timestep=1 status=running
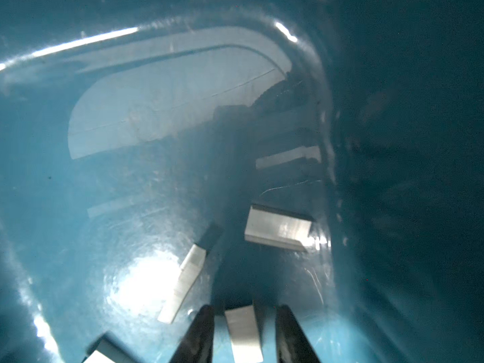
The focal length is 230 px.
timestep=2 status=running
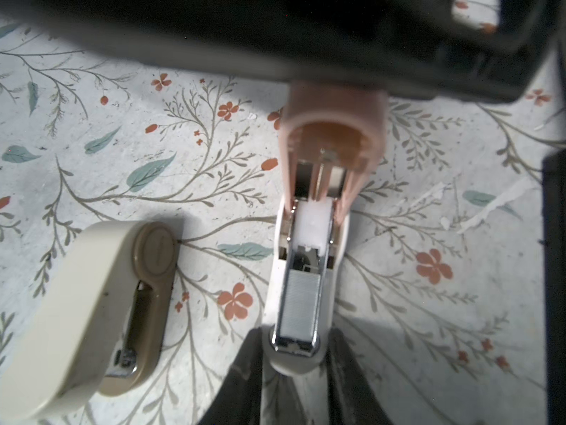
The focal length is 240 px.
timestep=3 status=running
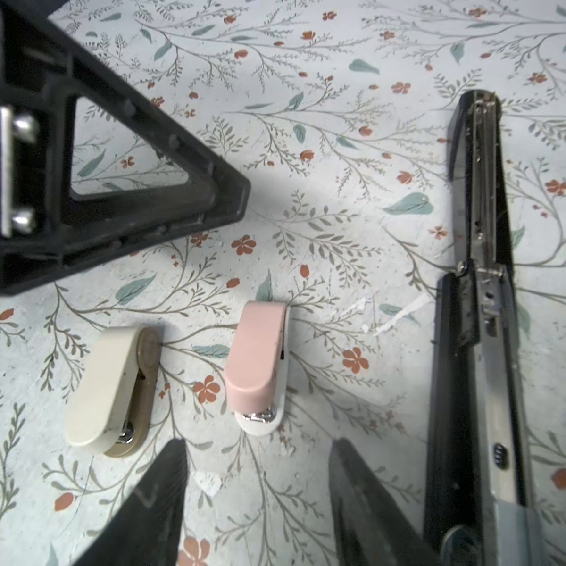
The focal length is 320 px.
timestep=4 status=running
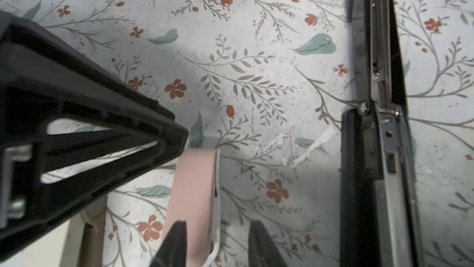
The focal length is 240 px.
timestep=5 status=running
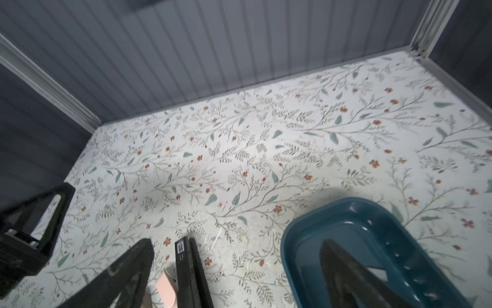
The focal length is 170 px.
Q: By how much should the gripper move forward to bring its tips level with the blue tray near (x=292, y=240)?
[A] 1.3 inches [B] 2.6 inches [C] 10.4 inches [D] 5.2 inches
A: [D]
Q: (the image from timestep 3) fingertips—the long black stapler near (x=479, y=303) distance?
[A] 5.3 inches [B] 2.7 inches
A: [A]
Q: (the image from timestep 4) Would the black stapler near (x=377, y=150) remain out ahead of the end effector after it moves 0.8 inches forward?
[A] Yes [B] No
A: [A]
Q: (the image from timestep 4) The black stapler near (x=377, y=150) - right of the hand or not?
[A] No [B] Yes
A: [B]
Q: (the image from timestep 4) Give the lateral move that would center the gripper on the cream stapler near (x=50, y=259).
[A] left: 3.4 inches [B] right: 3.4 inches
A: [A]
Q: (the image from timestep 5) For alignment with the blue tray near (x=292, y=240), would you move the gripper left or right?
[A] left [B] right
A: [B]
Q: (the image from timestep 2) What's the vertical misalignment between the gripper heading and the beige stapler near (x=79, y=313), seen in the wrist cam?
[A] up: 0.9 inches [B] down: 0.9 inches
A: [A]
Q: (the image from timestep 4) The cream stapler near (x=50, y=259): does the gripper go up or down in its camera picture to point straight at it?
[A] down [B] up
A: [A]
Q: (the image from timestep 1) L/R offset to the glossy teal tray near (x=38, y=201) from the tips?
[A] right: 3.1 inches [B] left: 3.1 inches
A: [B]
